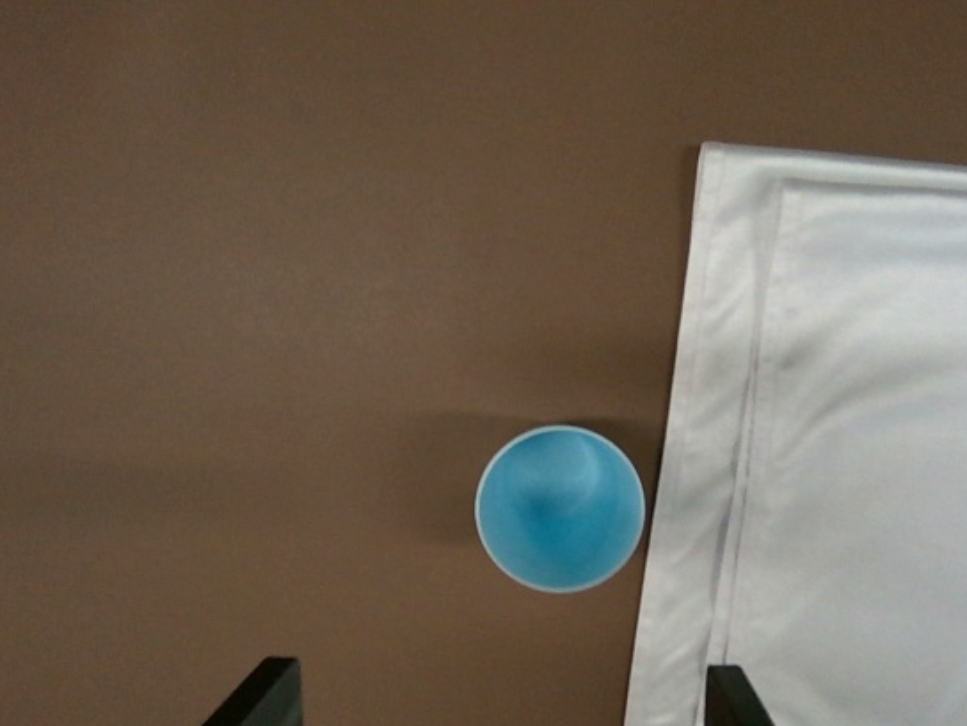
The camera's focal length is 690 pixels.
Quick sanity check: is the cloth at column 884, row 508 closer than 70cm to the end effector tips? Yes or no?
Yes.

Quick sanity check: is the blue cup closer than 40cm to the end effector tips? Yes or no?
Yes.

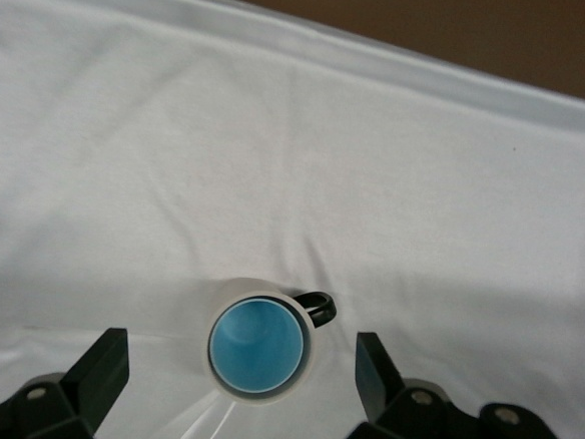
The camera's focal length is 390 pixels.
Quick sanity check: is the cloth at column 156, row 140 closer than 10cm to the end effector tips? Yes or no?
No.

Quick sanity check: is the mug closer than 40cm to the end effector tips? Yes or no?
Yes.

